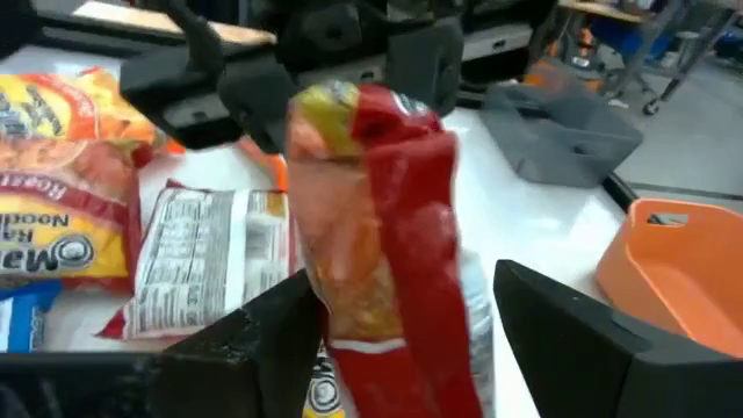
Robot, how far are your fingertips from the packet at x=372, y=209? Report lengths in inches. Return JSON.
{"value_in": 1.7}
